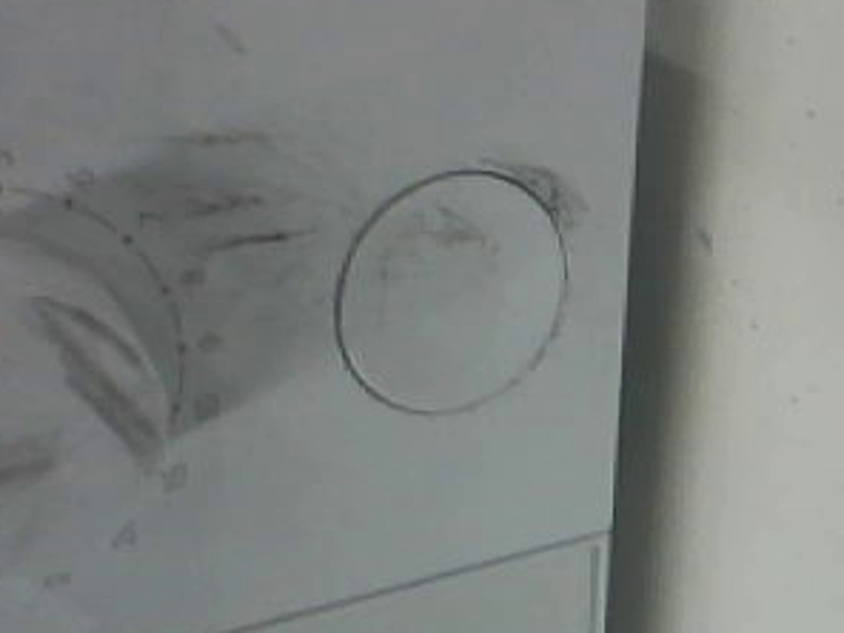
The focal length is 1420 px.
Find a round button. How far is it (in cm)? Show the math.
Location: (449, 300)
Edge pixels: (451, 172), (451, 412)
Span in the image = 412 - 172 = 240 px
True span ≈ 3.5 cm
Distance from the camera = focal length · true span / span in the image = 1420 · 3.5 / 240 = 20.7 cm
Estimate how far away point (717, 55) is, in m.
0.20
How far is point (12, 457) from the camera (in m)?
0.17
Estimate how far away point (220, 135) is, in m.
0.17
